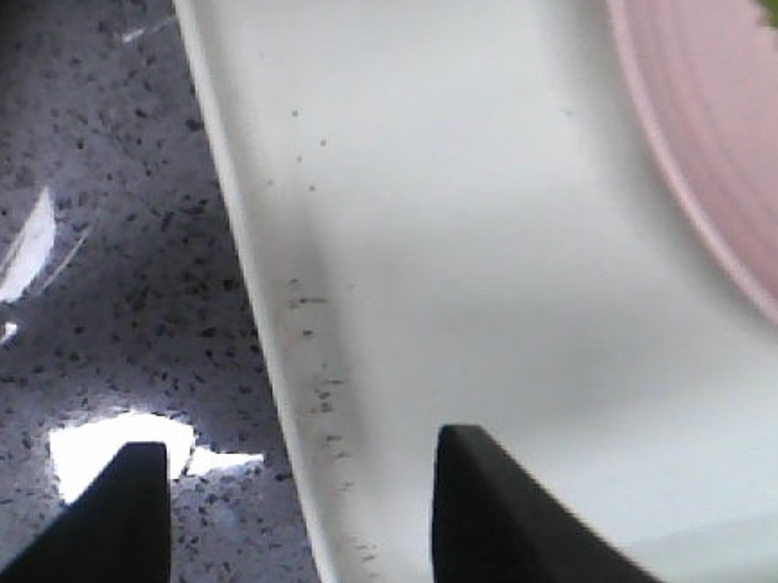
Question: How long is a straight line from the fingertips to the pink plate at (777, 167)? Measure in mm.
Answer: Distance is 117 millimeters.

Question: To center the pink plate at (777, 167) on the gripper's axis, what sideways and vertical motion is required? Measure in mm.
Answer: Move 93 millimeters right and 27 millimeters up.

